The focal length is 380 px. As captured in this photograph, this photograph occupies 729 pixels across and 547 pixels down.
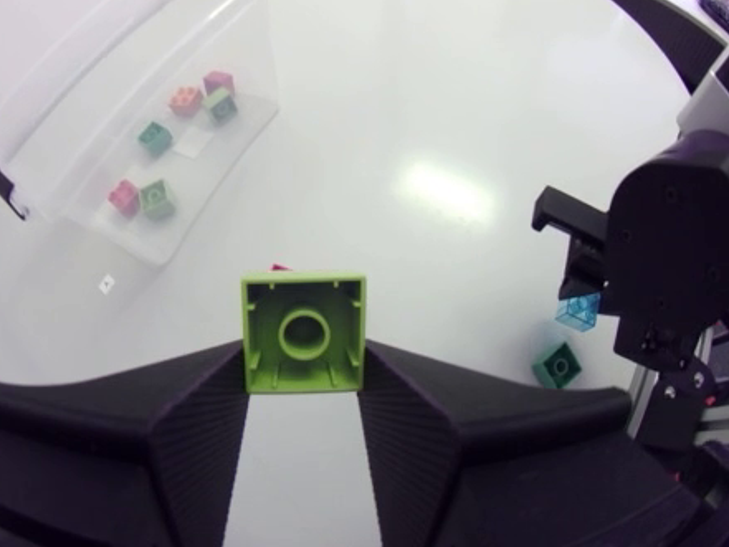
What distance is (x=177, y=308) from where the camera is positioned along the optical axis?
314mm

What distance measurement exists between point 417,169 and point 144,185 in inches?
9.88

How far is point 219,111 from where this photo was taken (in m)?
0.284

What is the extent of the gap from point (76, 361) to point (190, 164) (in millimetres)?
237

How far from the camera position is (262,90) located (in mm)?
331

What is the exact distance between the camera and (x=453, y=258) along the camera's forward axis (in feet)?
1.081

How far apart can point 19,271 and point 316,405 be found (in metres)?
0.409

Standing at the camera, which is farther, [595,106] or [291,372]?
[595,106]

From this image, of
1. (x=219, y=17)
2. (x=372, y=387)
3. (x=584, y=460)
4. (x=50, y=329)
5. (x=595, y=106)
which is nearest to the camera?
(x=584, y=460)

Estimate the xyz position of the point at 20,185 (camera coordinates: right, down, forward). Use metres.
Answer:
(-0.220, -0.054, 0.161)

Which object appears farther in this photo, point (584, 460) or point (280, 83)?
point (280, 83)

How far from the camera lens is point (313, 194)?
0.351 metres

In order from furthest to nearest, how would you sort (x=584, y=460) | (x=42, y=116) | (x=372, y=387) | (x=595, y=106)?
(x=595, y=106), (x=42, y=116), (x=372, y=387), (x=584, y=460)

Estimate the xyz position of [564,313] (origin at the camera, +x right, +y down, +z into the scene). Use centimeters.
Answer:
(16.2, 3.4, 27.1)

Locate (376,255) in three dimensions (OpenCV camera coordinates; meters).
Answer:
(0.010, -0.016, 0.330)

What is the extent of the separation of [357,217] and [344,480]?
0.230 metres

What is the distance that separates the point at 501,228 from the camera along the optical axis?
1.111 feet

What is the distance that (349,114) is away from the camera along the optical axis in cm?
38.4

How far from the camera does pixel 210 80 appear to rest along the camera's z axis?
0.248 meters

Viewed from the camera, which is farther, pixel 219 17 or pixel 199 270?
pixel 199 270

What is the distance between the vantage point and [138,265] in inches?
12.91

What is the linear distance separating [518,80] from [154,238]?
0.458 meters

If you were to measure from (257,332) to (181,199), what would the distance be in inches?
10.03
